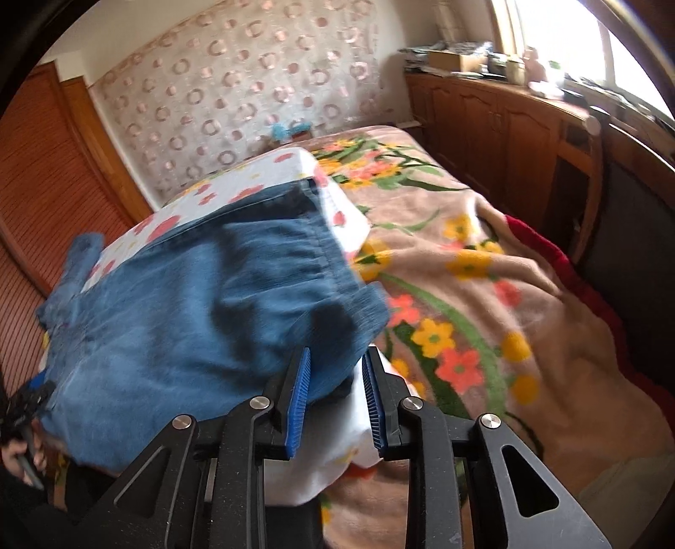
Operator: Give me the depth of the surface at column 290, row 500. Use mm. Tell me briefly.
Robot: It's roughly 93 mm from the lens.
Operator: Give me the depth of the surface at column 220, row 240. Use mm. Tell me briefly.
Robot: It's roughly 212 mm from the lens.
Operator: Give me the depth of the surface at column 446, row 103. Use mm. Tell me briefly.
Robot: It's roughly 1156 mm from the lens.
